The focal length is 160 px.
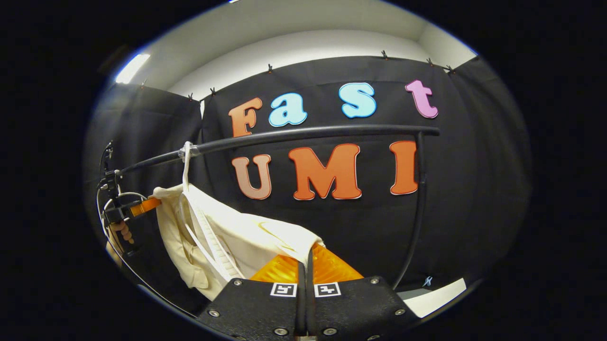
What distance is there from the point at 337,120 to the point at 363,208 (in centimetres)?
54.1

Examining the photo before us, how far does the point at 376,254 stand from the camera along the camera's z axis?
2.392ft

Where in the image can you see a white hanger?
(186, 163)

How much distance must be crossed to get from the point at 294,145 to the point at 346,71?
61.3 cm

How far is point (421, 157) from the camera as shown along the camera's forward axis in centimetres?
21.6

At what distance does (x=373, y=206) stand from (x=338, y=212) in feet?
0.622

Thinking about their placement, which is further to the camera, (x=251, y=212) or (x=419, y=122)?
(x=251, y=212)

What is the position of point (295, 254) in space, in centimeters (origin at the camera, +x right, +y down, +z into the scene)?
(-0.9, 7.9, 11.1)

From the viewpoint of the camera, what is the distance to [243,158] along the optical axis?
0.906m

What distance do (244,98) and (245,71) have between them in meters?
0.326

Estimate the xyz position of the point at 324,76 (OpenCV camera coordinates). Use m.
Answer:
(0.113, -0.663, 0.714)

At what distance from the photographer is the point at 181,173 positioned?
765 millimetres

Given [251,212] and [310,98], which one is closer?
[310,98]

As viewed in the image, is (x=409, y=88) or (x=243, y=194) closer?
(x=409, y=88)

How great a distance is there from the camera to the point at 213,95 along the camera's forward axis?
0.940 meters

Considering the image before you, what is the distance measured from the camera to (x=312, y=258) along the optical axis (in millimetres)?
108

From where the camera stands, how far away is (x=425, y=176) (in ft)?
0.716

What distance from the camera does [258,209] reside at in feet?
3.041

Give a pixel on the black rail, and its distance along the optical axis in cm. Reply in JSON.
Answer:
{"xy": [308, 135], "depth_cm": 21.8}
